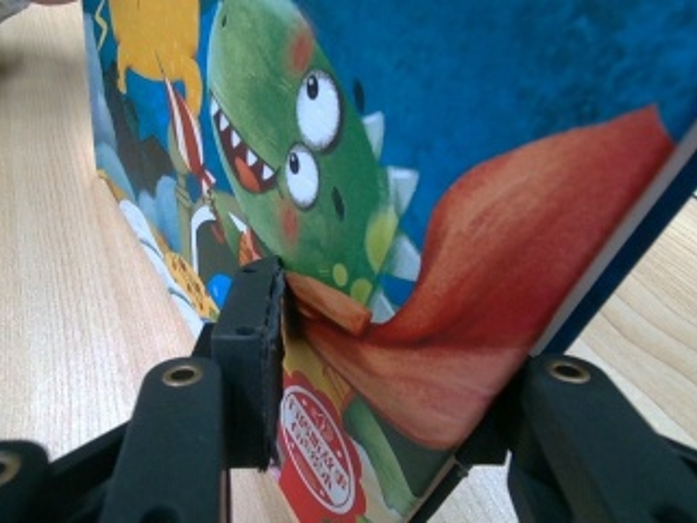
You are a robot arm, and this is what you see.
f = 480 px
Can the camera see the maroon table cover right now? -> no
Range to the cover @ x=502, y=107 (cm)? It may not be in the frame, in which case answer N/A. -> around 5.4 centimeters
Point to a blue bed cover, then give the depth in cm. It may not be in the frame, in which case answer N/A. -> N/A
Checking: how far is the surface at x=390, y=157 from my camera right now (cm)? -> around 6.7 centimeters
